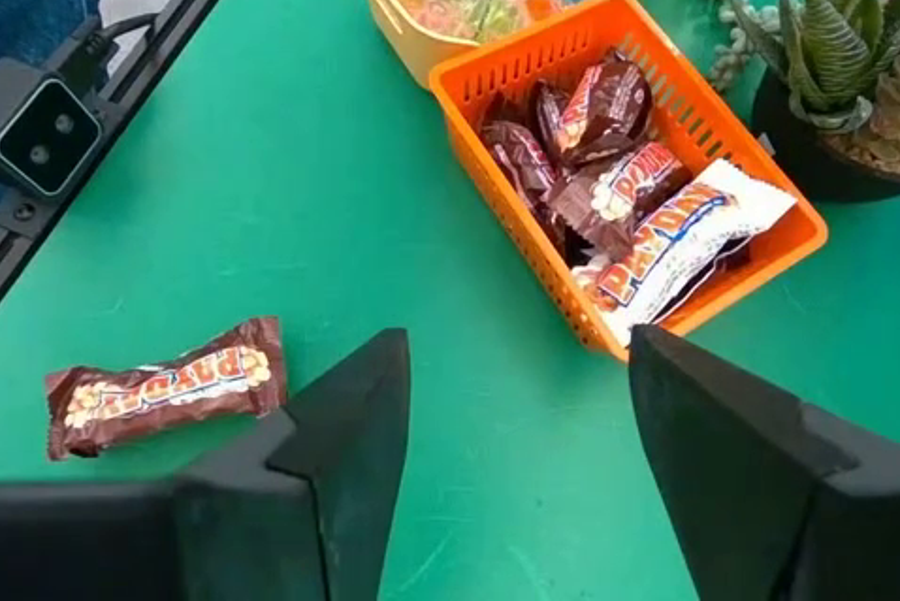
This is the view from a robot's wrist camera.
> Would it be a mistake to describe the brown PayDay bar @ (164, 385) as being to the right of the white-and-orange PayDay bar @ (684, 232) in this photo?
Yes
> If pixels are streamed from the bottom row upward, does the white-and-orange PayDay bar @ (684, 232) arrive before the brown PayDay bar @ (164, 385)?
No
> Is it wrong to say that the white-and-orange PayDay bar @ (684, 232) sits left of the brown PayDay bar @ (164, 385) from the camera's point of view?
Yes
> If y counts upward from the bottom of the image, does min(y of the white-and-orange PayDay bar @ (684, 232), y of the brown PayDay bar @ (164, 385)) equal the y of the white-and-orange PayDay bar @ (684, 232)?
No
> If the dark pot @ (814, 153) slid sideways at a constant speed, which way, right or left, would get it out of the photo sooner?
Right
